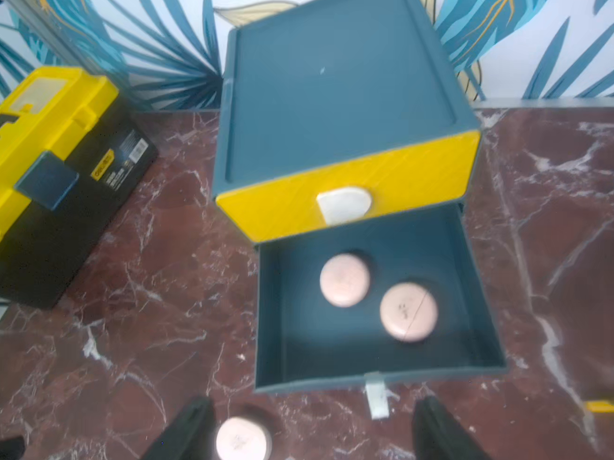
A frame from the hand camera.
Q1. What's the forward offset of the drawer at pixel (x=300, y=339) from the fingertips along the tool axis? Roughly is fine. Use a full sentence.
A1. Depth-wise, along the approach, the drawer at pixel (x=300, y=339) lies in front of the fingers by 17 centimetres.

